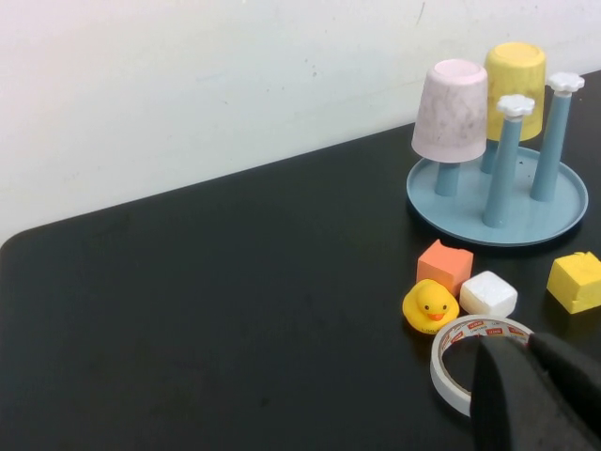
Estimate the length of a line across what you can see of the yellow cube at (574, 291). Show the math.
Real size ≈ 5.2 cm
Opposite edges: (574, 254), (574, 312)
Apparent size = 312 − 254 = 58 px
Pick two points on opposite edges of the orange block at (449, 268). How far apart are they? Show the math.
Real size ≈ 4.9 cm
Opposite edges: (420, 257), (470, 276)
Apparent size = √((470 − 420)² + (276 − 257)²) = 53 px
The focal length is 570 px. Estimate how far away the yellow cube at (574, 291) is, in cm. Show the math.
Depth = focal length × real size / apparent size = 570 × 5.2 / 58 = 51.1 cm
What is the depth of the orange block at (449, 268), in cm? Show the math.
Depth = focal length × real size / apparent size = 570 × 4.9 / 53 = 52.7 cm
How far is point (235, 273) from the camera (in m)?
0.57
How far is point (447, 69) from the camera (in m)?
0.59
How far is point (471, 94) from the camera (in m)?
0.57
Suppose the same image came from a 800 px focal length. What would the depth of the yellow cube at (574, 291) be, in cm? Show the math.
Depth = focal length × real size / apparent size = 800 × 5.2 / 58 = 71.7 cm
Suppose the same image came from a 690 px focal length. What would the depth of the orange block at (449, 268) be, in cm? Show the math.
Depth = focal length × real size / apparent size = 690 × 4.9 / 53 = 63.8 cm
